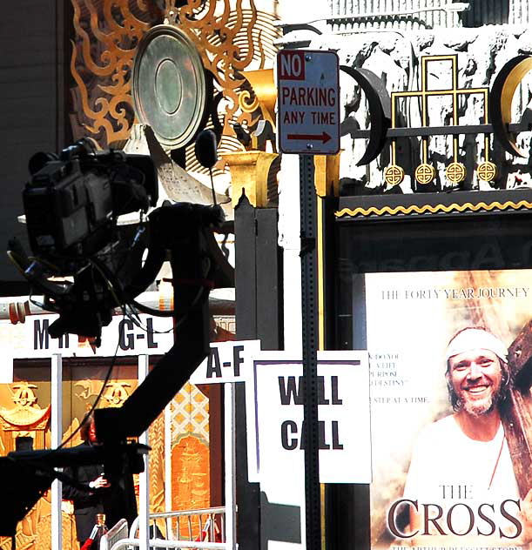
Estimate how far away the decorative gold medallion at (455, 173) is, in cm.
1944.7
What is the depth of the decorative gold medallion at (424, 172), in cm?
1961.5
